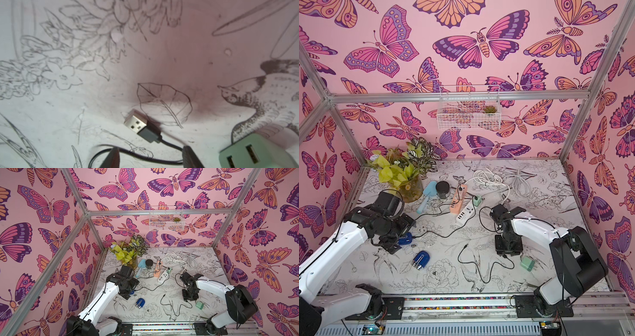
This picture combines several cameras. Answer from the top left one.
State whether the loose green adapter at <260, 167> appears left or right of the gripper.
right
